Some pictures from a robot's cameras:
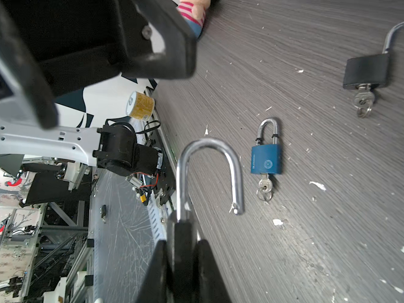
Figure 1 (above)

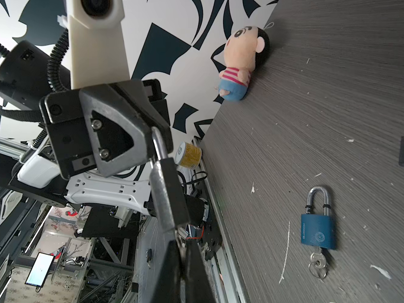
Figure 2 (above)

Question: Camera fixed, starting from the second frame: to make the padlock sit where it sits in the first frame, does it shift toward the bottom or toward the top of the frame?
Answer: Toward the top

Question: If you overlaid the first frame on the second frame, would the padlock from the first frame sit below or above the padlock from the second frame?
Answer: Above

